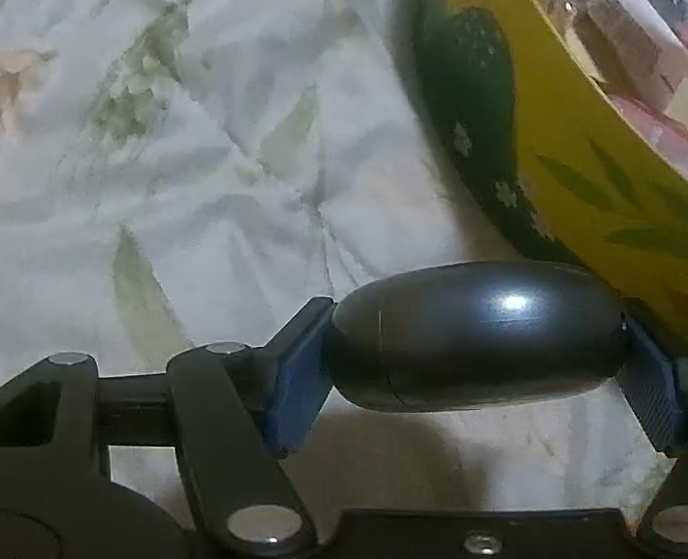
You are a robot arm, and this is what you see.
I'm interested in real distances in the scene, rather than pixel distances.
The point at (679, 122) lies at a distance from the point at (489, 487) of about 6.2 inches.
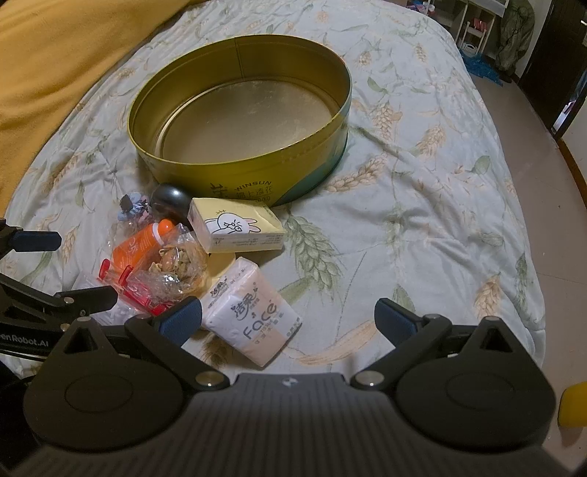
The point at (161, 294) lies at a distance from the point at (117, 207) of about 6.8 inches.
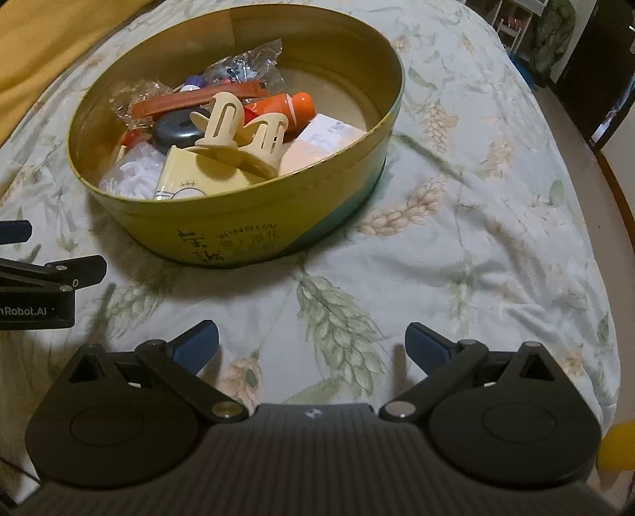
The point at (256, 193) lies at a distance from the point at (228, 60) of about 9.1 inches.
